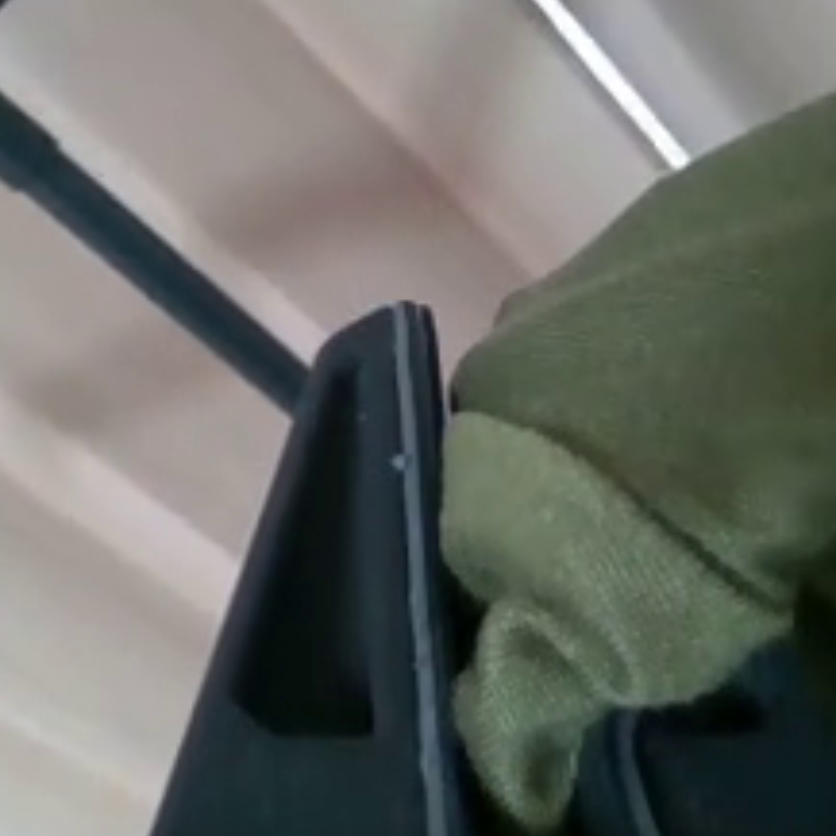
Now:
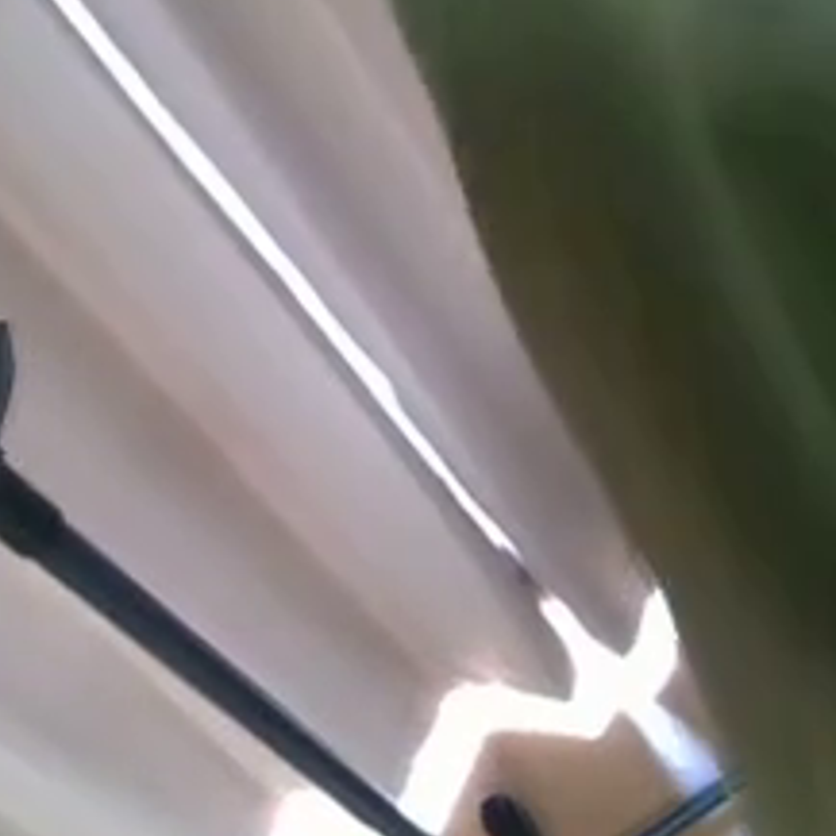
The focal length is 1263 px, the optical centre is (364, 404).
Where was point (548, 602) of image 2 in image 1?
out of view
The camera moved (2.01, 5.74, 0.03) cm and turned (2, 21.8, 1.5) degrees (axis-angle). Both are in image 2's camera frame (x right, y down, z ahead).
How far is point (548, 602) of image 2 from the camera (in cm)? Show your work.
Match in image 1: out of view, so can't triangulate
Depth by eye: about 108.3 cm
